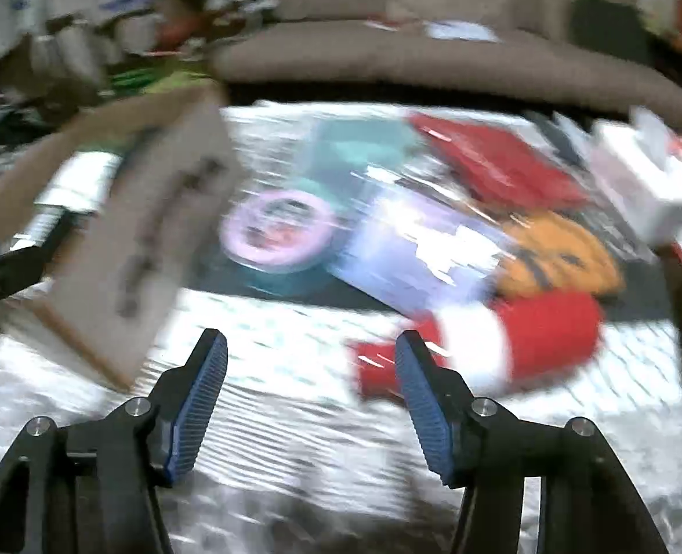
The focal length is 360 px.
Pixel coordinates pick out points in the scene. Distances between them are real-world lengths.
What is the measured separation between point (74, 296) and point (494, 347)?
29.9 cm

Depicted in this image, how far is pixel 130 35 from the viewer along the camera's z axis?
4.145 feet

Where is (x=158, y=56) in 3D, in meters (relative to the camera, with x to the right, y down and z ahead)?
(-0.773, -0.944, 1.178)

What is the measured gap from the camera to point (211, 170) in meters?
0.383

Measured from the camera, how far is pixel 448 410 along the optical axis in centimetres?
8.1

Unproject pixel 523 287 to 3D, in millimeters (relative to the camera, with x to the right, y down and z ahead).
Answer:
(176, 13, 314)

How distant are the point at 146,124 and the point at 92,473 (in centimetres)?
51.2

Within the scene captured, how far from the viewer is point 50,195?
35.3cm

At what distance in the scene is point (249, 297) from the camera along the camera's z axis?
353 millimetres

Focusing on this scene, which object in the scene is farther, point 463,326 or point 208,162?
point 208,162

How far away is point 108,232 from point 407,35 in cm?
111.2

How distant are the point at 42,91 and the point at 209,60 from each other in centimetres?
63.3

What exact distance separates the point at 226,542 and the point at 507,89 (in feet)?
3.757

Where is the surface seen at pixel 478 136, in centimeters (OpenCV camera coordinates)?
(17.8, -17.4, 40.7)

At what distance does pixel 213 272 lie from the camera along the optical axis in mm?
377

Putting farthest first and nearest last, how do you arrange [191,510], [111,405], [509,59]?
1. [509,59]
2. [111,405]
3. [191,510]

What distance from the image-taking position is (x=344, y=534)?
208 millimetres

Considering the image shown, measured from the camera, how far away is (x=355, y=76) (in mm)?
981

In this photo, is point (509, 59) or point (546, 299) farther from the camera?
point (509, 59)

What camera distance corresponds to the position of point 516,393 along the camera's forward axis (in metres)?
0.266

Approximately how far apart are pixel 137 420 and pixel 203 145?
1.175ft

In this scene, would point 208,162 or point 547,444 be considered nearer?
point 547,444

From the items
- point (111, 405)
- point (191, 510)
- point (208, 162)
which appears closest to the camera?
point (191, 510)
